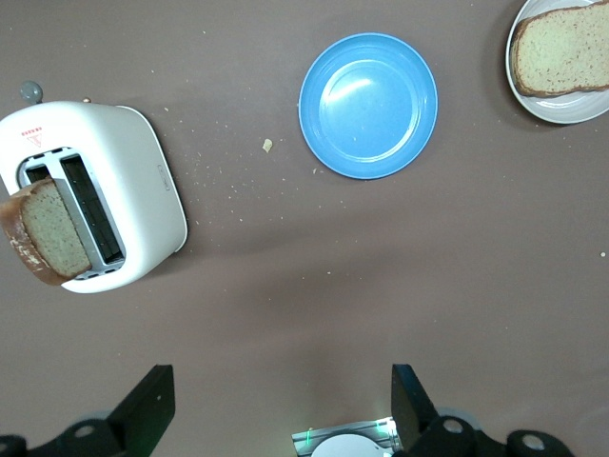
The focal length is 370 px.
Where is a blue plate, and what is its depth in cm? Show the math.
Pixel: (368, 94)
Opposite edges: (368, 33), (368, 178)
Apparent size = 178 - 33 = 145 px
Actual size ≈ 20.0 cm
Depth = focal length · actual size / apparent size = 370 · 20.0 / 145 = 51.0 cm
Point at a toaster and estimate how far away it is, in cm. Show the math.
Pixel: (100, 151)
Opposite edges: (51, 101), (139, 277)
Apparent size = √((139 - 51)² + (277 - 101)²) = 197 px
Actual size ≈ 21.5 cm
Depth = focal length · actual size / apparent size = 370 · 21.5 / 197 = 40.4 cm
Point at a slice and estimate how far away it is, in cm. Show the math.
Pixel: (36, 223)
Opposite edges: (21, 189), (64, 281)
Apparent size = √((64 - 21)² + (281 - 189)²) = 102 px
Actual size ≈ 10.2 cm
Depth = focal length · actual size / apparent size = 370 · 10.2 / 102 = 37.0 cm
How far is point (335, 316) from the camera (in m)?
0.634
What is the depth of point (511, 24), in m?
0.522
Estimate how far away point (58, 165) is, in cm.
41.1
